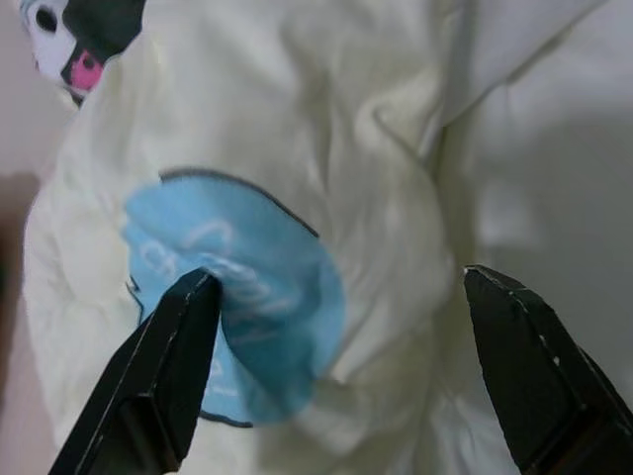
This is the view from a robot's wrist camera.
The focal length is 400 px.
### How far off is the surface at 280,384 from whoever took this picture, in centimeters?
11cm.

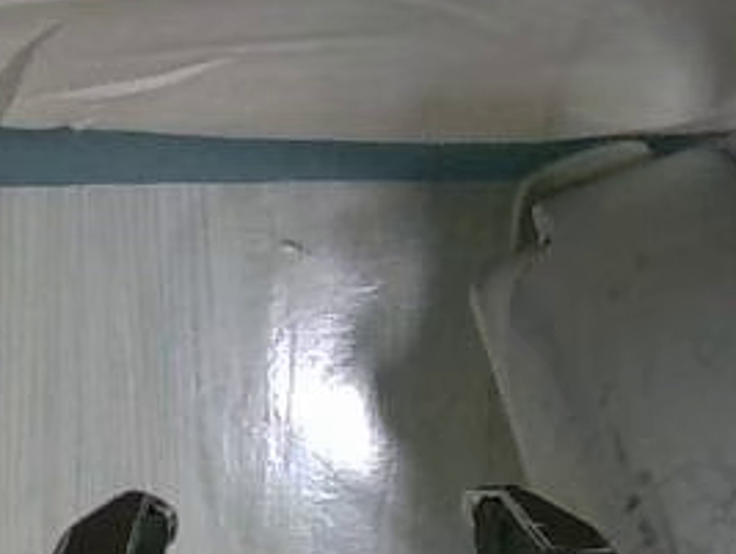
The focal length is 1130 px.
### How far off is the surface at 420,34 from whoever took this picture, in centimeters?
26cm.

